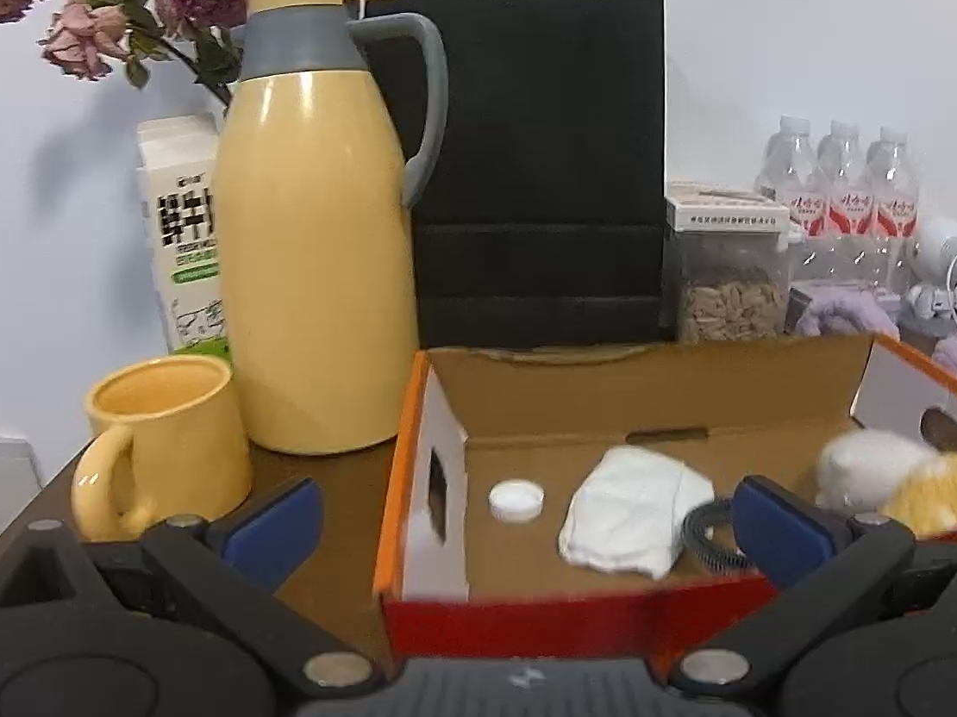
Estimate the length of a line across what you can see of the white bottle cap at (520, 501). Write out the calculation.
Real span ≈ 3.0 cm
Endpoints: (489, 501), (542, 501)
Span in pixels = 542 − 489 = 53 px
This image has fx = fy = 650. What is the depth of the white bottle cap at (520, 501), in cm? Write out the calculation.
Distance from the camera = focal length × real span / span in pixels = 650 × 3.0 / 53 = 36.8 cm
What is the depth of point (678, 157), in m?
0.637
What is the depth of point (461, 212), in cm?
54.0
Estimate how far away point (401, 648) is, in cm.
19.6
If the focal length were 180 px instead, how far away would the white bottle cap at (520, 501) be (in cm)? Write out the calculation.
Distance from the camera = focal length × real span / span in pixels = 180 × 3.0 / 53 = 10.2 cm
